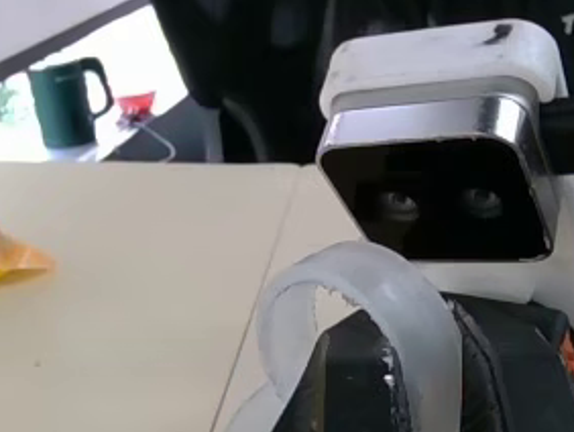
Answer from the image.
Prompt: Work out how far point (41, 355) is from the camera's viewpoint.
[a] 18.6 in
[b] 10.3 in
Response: [a]

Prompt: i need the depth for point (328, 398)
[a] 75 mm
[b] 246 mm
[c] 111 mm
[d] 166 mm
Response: [a]

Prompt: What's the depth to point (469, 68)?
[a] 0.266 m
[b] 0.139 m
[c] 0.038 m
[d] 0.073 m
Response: [b]

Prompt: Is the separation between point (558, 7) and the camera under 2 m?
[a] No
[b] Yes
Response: [b]

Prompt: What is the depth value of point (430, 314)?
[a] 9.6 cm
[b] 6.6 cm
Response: [a]

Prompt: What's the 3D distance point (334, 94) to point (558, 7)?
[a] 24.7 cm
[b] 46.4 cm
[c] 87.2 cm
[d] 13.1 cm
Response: [c]

